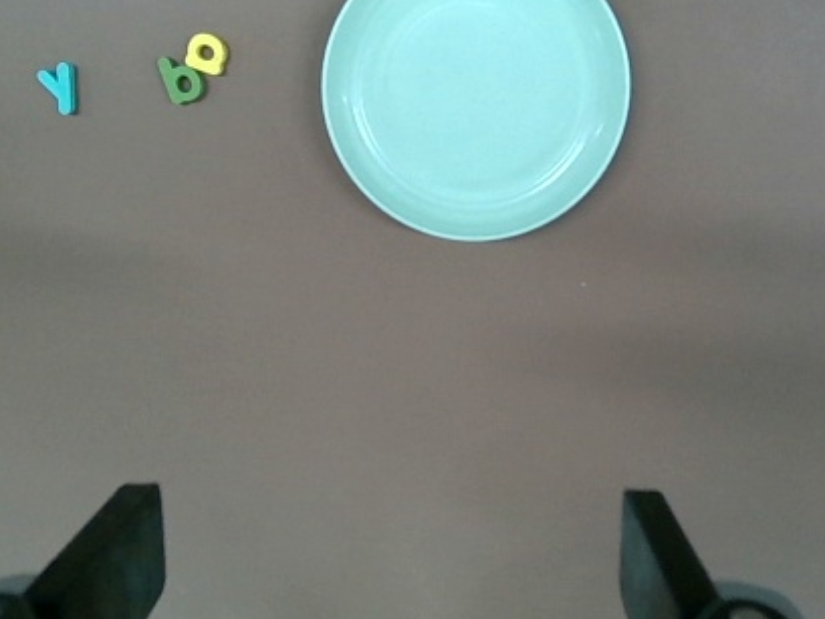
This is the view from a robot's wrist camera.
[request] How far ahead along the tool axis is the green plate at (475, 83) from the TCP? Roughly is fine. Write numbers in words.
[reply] thirty-seven centimetres
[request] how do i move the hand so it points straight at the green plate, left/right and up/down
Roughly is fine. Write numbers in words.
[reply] right by three centimetres, up by eleven centimetres
